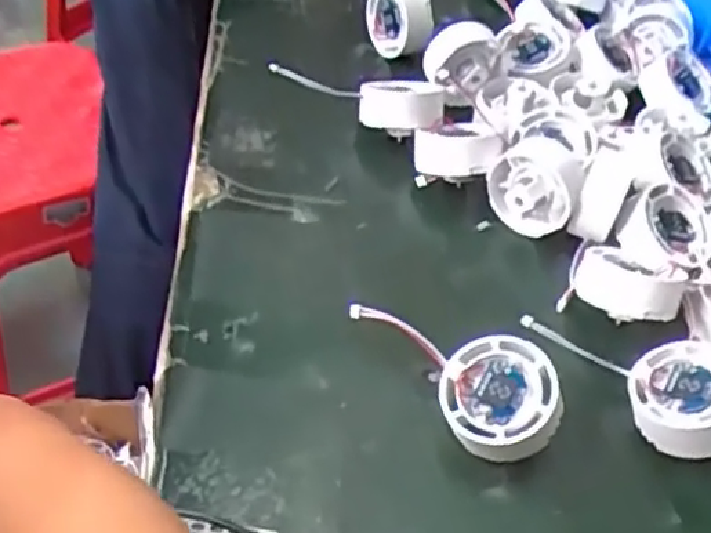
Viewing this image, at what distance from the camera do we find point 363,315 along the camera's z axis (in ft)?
1.515

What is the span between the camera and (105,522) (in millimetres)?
302

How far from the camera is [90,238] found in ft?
3.343

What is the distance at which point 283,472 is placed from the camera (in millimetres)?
399

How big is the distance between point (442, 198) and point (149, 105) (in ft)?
1.488

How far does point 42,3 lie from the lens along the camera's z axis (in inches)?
73.53

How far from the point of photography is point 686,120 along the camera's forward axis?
60.4 centimetres

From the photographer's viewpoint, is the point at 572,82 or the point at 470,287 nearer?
the point at 470,287

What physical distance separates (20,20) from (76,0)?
0.359m

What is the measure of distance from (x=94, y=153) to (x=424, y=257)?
0.588 m

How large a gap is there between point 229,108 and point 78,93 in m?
0.629

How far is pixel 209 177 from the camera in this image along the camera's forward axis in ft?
1.746

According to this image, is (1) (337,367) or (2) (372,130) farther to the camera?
(2) (372,130)

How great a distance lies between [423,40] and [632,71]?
15.7 centimetres

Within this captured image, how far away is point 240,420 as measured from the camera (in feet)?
1.362

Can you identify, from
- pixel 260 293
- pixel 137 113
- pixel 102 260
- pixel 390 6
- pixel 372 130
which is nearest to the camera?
pixel 260 293

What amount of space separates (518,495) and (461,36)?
1.087 feet

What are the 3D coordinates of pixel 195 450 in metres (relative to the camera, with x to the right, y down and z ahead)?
(-0.073, 0.084, 0.396)

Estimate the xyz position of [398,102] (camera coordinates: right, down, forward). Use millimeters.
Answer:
(27, -105, 565)

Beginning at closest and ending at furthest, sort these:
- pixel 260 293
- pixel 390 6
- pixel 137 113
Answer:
pixel 260 293 < pixel 390 6 < pixel 137 113

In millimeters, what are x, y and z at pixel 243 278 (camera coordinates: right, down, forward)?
(-63, 7, 493)

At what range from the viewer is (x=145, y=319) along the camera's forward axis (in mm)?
1006
